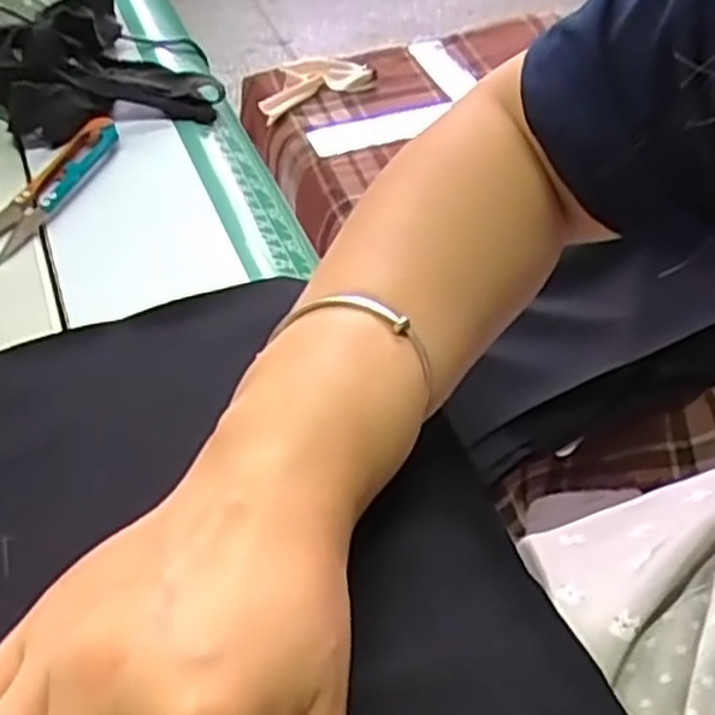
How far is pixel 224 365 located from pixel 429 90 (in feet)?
2.431

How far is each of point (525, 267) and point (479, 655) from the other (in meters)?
0.144

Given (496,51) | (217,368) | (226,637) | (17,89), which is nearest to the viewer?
(226,637)

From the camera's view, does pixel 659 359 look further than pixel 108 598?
Yes

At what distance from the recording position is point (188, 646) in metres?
0.190

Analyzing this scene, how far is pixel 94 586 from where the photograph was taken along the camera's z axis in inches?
8.32

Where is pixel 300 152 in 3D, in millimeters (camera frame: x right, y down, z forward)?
(-63, -225, 904)

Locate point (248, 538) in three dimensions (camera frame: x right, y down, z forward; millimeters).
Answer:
(-29, 48, 219)

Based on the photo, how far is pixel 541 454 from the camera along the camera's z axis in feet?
2.033

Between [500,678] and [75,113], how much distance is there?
1.079 feet

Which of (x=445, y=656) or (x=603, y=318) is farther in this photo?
(x=603, y=318)

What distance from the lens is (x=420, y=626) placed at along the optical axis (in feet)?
0.798

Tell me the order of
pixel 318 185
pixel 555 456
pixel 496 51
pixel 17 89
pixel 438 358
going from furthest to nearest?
pixel 496 51 → pixel 318 185 → pixel 555 456 → pixel 17 89 → pixel 438 358

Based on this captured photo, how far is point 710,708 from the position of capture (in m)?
0.370

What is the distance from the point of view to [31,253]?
359 millimetres

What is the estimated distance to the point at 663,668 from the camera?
1.280 ft

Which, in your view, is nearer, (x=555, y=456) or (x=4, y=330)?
(x=4, y=330)

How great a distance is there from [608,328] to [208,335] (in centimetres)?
40.0

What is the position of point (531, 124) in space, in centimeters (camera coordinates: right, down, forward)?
(6.6, -8.9, 31.7)

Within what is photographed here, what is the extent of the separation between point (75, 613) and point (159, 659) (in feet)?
0.104

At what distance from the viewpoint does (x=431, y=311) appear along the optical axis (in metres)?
0.280

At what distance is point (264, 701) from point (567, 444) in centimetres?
47.2

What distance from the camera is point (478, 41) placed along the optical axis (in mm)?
1019
